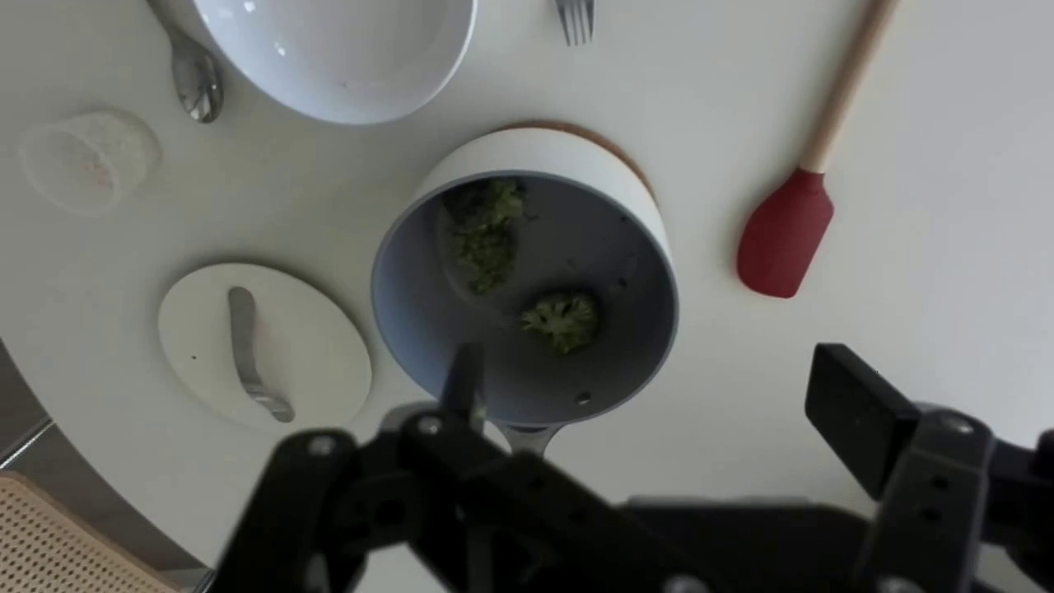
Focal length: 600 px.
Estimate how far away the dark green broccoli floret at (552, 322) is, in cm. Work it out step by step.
True span ~ 6.4 cm
Edge pixels: (522, 322), (599, 322)
Apparent span = 599 - 522 = 77 px
Distance from the camera = focal length * true span / apparent span = 600 * 6.4 / 77 = 49.9 cm
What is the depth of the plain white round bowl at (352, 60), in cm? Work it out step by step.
True span ~ 14.7 cm
Edge pixels: (233, 62), (459, 62)
Apparent span = 459 - 233 = 226 px
Distance from the camera = focal length * true span / apparent span = 600 * 14.7 / 226 = 39.0 cm
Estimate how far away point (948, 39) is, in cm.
39.5
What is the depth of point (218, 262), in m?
0.534
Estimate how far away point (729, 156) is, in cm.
44.8
